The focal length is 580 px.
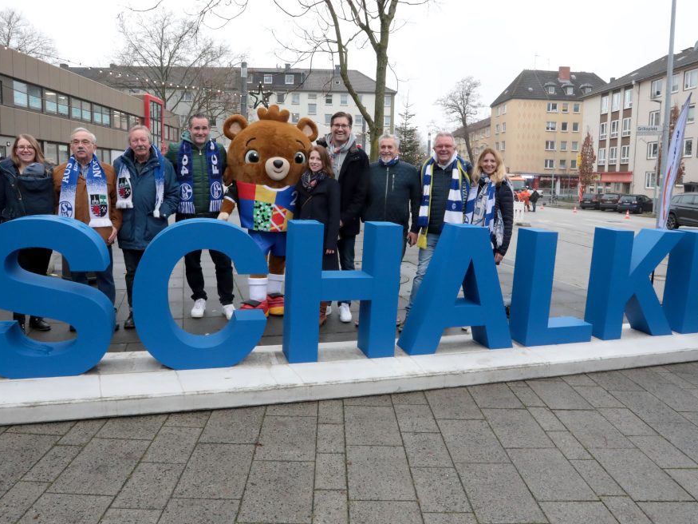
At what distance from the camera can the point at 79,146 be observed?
4.97 metres

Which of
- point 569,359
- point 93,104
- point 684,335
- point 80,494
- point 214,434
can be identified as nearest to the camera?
point 80,494

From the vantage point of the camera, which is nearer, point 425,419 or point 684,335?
point 425,419

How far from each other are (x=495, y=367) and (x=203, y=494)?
257 centimetres

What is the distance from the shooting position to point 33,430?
3.54 m

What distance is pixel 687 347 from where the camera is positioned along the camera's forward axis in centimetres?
535

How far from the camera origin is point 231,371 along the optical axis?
425cm

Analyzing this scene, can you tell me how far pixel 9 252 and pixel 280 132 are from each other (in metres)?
2.62

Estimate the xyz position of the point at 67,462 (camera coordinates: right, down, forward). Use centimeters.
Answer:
(-155, 110, 316)

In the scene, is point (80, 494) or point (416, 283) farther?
point (416, 283)

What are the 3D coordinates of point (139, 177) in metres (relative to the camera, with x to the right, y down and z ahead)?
(-1.90, -0.76, 5.21)

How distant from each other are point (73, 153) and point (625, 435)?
4.83 meters

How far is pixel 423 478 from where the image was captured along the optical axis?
122 inches

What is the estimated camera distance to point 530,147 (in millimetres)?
75157

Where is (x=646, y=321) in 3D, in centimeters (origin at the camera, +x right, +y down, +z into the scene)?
(280, 56, 557)

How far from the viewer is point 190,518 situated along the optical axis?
2.66m

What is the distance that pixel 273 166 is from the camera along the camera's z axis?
5.44m

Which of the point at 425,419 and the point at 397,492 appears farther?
the point at 425,419

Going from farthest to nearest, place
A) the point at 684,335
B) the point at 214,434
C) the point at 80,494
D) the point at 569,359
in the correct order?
the point at 684,335
the point at 569,359
the point at 214,434
the point at 80,494

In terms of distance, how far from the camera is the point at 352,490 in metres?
2.96

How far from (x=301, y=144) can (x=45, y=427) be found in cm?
334

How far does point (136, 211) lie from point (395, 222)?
2.42 m

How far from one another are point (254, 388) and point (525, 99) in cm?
7660
